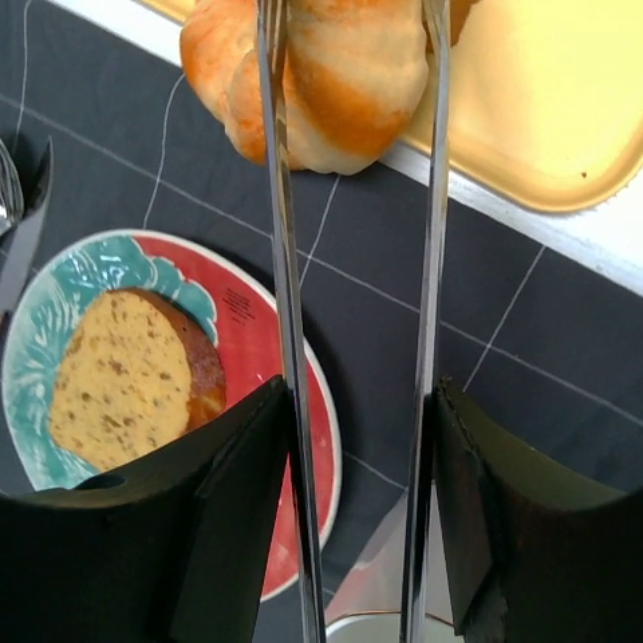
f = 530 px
viewer distance to the knotted roll at (314, 74) ... 17 centimeters
measured fingertip distance to the grey placemat at (557, 336) ... 12 centimeters
sideways move to the knotted roll at (314, 74) ... Left: 2 centimeters
lateral gap to the yellow tray at (598, 134) ... Right: 9 centimeters
